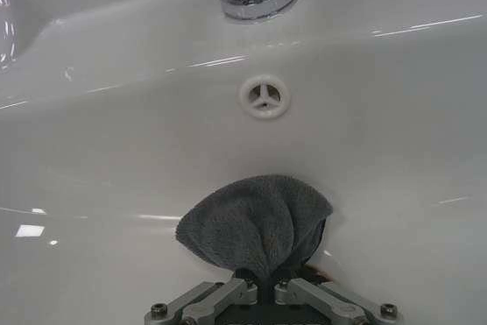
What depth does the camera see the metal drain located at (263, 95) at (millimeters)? 197 mm
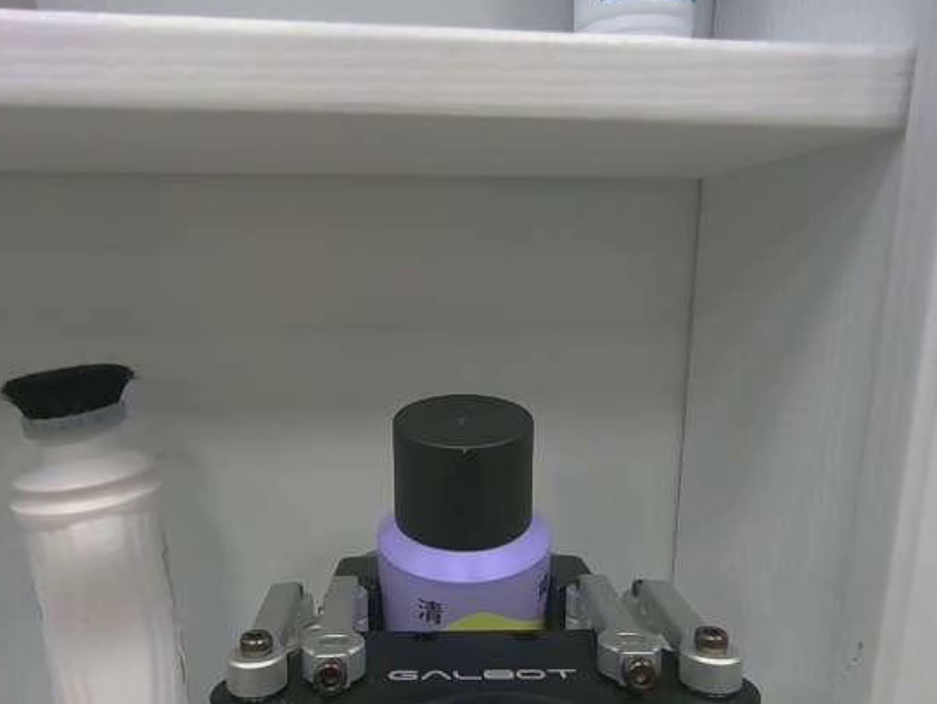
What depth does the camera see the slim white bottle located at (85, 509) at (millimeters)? 180 mm
